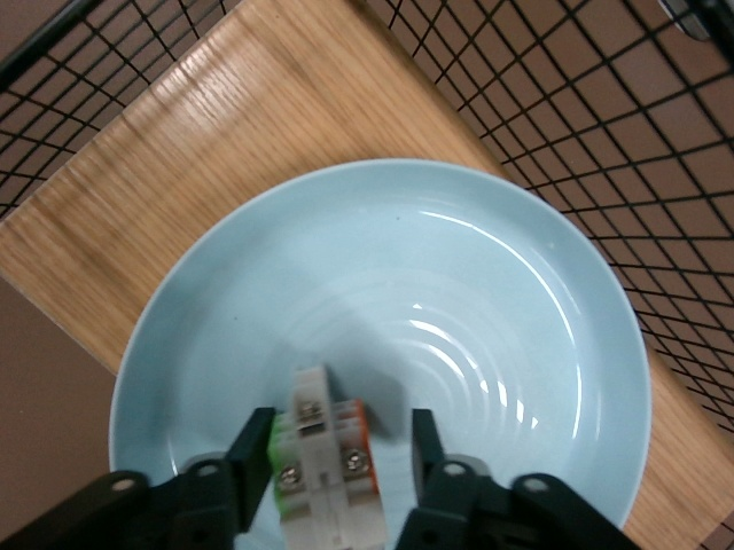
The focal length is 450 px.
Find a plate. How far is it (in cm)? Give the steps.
Pixel: (459, 288)
Opposite edges: (162, 284), (650, 421)
Apparent size = sqrt((650 - 162)**2 + (421 - 284)**2) = 507 px
Real size ~ 17.2 cm
Depth = focal length * real size / apparent size = 450 * 17.2 / 507 = 15.3 cm
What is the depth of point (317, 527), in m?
0.128
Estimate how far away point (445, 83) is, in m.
0.154
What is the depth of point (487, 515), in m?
0.106
